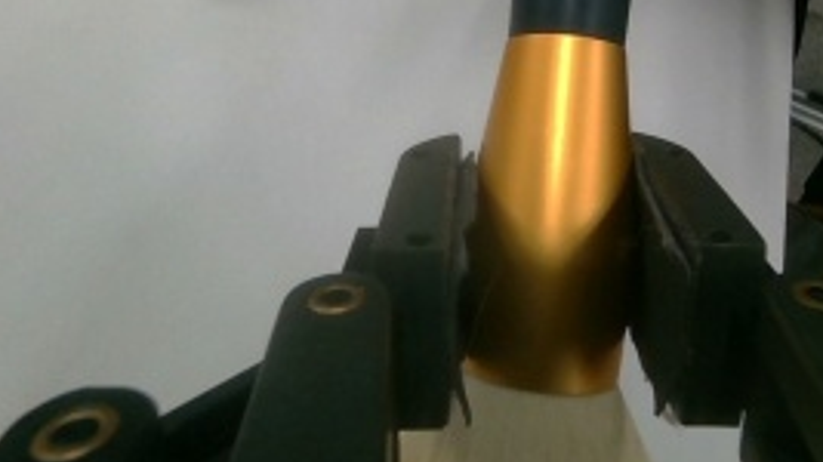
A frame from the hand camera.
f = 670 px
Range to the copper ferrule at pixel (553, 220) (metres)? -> About 0.075 m
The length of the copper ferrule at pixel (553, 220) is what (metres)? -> About 0.042 m
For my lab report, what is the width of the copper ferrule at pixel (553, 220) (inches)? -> About 0.7 in
